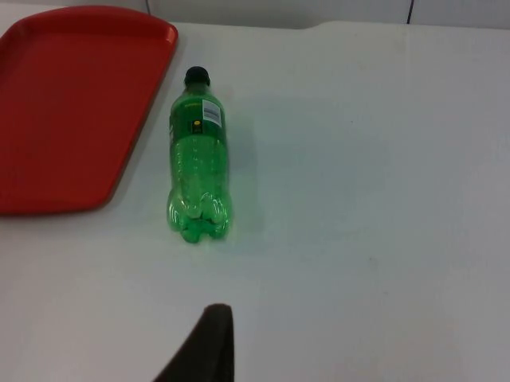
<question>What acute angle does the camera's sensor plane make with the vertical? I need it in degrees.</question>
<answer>48 deg.</answer>
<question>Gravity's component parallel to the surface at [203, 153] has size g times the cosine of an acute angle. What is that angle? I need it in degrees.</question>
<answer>71 deg.</answer>
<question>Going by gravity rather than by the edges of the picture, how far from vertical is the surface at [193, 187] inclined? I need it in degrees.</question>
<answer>60 deg.</answer>
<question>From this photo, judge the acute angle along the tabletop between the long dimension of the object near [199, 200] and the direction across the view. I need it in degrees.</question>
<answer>87 deg.</answer>
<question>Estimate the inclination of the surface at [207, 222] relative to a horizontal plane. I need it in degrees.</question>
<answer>58 deg.</answer>
